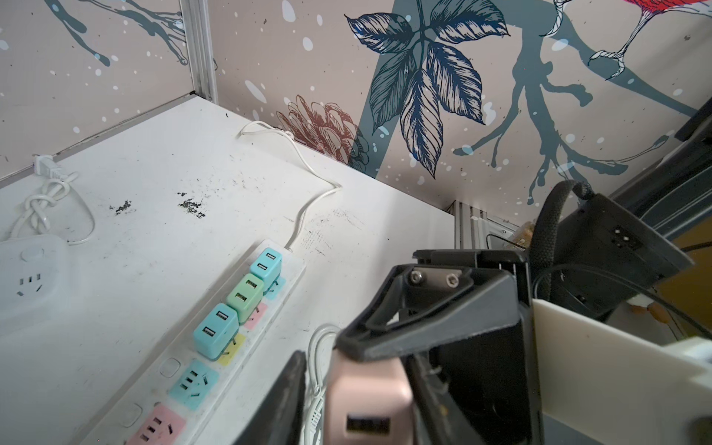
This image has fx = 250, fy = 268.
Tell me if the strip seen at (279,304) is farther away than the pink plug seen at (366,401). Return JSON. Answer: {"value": true}
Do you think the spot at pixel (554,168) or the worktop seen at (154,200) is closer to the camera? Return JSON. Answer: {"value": "worktop seen at (154,200)"}
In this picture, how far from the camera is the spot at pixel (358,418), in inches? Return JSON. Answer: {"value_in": 2.8}
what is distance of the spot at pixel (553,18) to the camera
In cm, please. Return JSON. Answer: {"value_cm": 39.0}
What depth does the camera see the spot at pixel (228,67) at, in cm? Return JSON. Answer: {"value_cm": 62.7}
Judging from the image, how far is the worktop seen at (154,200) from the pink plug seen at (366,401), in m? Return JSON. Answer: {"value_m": 0.484}
